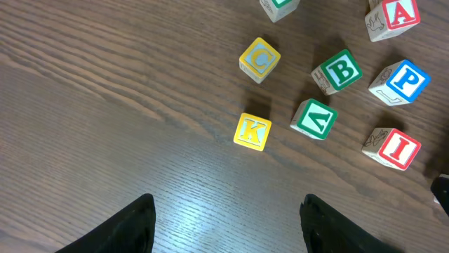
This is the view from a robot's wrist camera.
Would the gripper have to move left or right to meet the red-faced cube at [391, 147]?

Looks like right.

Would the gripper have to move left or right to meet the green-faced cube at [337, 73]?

Looks like right.

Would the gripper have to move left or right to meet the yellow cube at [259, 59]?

Looks like right.

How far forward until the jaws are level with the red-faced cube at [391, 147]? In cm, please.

About 10.9 cm along the axis.

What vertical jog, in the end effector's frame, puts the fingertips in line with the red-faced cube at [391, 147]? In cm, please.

Move the gripper 3.7 cm down.

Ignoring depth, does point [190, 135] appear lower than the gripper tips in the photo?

No.

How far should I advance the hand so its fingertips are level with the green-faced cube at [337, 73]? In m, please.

0.143 m from the fingertips.

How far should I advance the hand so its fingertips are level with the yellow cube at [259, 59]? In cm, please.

About 15.4 cm along the axis.

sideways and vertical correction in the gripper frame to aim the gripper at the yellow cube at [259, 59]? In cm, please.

It's 3.3 cm right and 3.4 cm up in the gripper's frame.

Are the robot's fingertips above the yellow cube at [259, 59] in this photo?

No.

